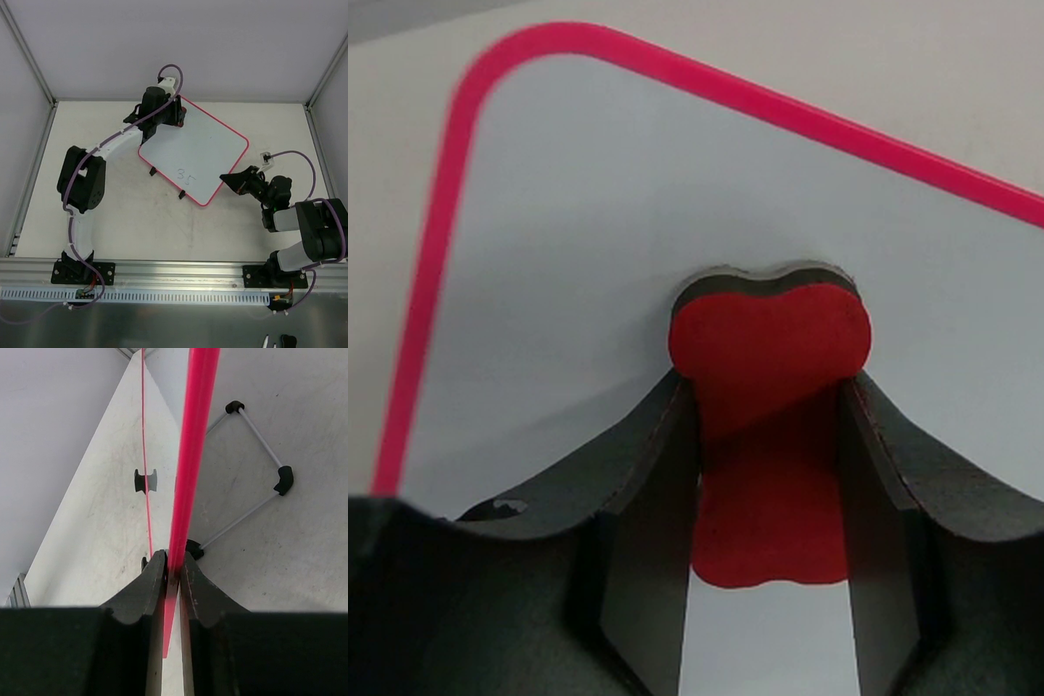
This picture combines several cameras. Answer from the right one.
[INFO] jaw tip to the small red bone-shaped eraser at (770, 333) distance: 2cm
